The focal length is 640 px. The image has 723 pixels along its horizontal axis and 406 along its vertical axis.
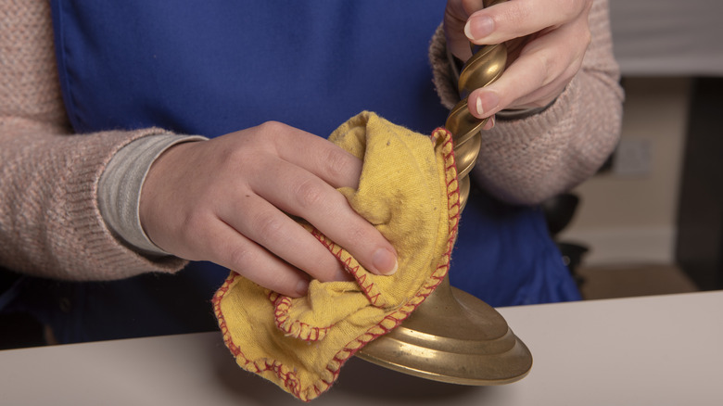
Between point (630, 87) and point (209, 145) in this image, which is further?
point (630, 87)

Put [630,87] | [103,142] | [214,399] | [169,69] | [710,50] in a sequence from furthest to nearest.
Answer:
[630,87], [710,50], [169,69], [103,142], [214,399]

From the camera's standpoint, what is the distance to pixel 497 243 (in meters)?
0.69

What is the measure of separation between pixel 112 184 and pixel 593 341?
0.37m

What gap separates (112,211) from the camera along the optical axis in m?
0.47

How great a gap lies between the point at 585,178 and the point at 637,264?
1.25 m

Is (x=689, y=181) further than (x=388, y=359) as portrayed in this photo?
Yes

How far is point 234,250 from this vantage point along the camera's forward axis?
0.39 m

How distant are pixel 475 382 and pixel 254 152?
193mm

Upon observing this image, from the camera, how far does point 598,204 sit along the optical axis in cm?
177

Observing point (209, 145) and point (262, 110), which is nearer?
point (209, 145)

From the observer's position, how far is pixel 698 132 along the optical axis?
1.67 metres

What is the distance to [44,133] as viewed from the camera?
1.98 feet

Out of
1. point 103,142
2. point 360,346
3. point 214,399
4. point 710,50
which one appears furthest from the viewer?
point 710,50

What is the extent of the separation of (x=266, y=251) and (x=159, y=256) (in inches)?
6.0

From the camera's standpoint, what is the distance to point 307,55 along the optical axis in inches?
23.4

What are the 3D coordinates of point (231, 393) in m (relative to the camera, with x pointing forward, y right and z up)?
(0.41, -0.08, -0.12)

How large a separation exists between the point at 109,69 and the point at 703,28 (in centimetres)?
119

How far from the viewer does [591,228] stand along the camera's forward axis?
179 centimetres

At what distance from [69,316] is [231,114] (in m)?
0.31

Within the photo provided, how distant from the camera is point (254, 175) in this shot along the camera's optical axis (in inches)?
15.7

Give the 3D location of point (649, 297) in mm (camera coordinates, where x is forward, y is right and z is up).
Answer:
(528, 238, -78)

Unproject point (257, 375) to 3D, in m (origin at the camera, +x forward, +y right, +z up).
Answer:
(0.43, -0.07, -0.12)
